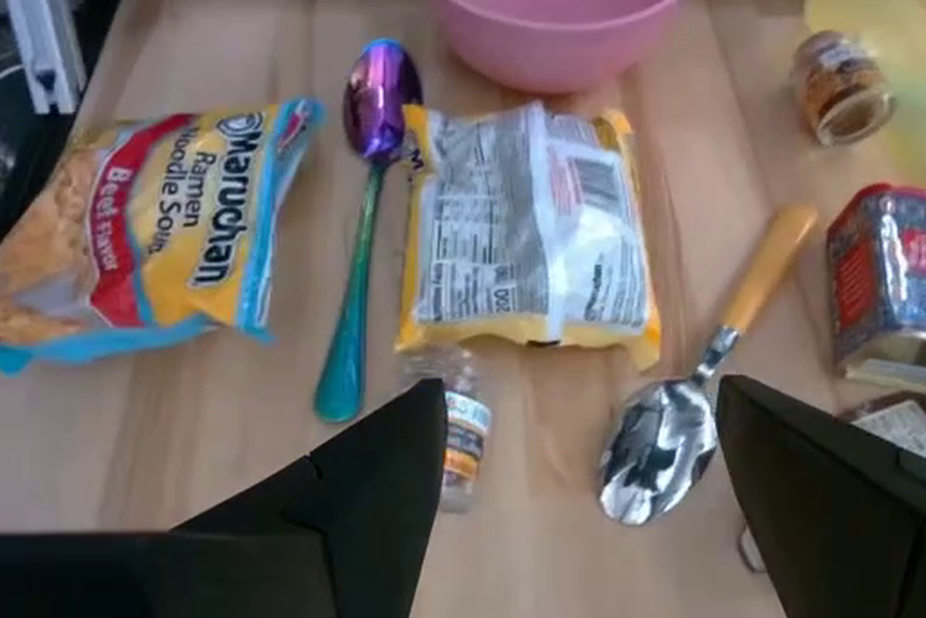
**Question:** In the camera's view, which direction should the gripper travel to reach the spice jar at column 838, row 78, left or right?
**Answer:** right

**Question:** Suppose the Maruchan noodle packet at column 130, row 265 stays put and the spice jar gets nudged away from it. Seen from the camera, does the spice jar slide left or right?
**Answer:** right

